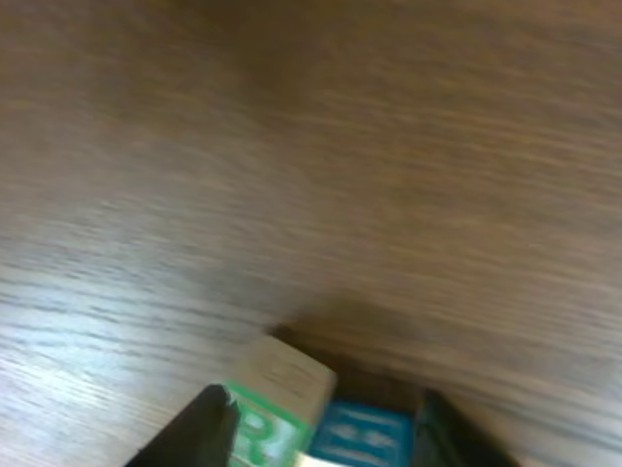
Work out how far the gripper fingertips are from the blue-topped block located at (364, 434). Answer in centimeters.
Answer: 7.4
